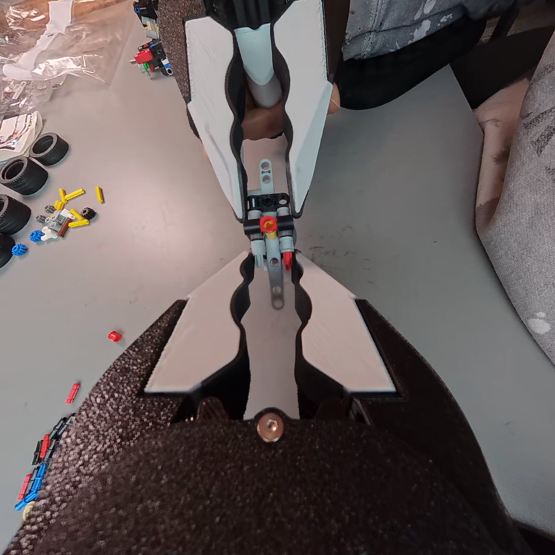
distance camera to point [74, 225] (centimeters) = 26.0
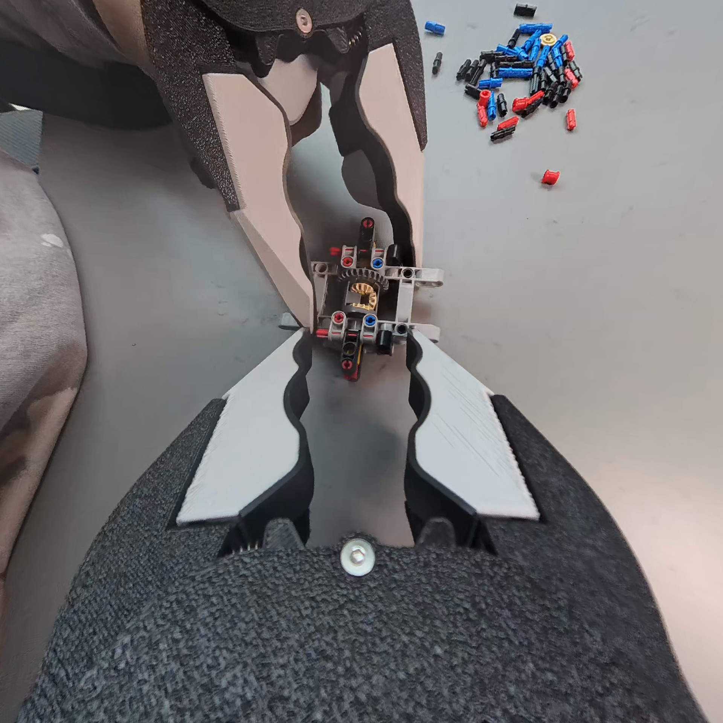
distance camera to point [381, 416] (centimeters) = 16.4
